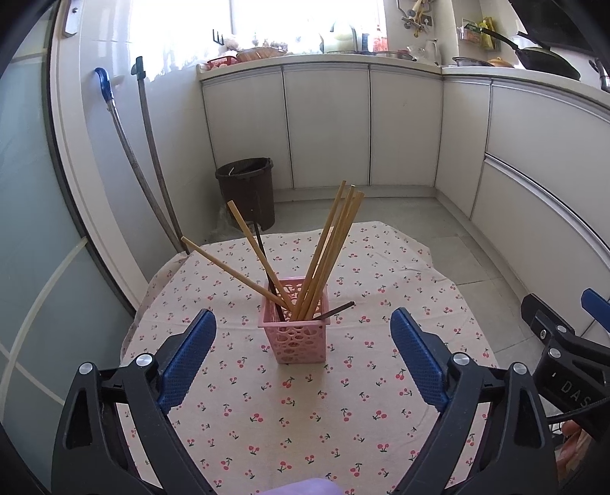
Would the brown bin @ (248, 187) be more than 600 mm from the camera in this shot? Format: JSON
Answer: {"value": true}
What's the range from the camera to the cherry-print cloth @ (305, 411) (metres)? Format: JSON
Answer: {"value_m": 0.241}
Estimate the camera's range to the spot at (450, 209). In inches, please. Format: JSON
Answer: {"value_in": 42.3}
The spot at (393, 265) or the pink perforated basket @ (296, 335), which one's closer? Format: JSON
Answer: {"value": "pink perforated basket @ (296, 335)"}
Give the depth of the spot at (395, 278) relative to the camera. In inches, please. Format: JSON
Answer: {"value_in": 15.8}
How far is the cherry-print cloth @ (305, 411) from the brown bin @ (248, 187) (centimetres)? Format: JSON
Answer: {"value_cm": 83.9}
